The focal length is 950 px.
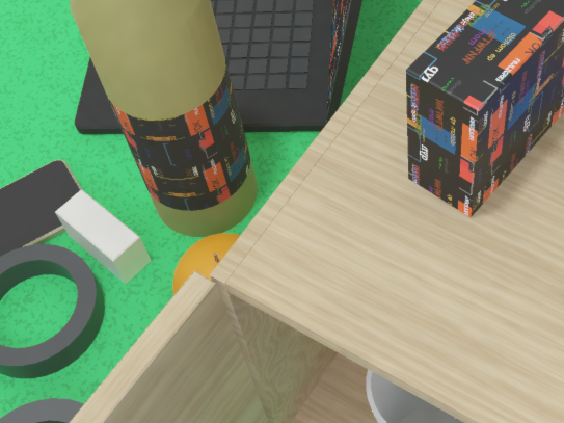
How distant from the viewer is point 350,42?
28.78 inches

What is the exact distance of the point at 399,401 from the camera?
0.646m

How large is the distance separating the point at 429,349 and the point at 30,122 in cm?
54.0

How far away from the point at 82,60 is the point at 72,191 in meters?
0.157

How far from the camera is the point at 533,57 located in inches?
17.01

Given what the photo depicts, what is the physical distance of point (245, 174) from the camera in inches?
29.93

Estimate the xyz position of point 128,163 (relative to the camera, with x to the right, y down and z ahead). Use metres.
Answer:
(-0.134, -0.042, 0.837)

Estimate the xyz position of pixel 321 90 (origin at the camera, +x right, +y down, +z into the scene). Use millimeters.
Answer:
(35, -106, 840)

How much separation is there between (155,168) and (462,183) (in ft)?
1.005

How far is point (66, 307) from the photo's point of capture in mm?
766

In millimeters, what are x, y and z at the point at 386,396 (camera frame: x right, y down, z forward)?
(69, 121, 622)

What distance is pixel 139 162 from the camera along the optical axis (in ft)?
2.372

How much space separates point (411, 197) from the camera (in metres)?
0.499

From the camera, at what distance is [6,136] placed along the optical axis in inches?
34.30

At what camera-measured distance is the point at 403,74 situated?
21.49 inches
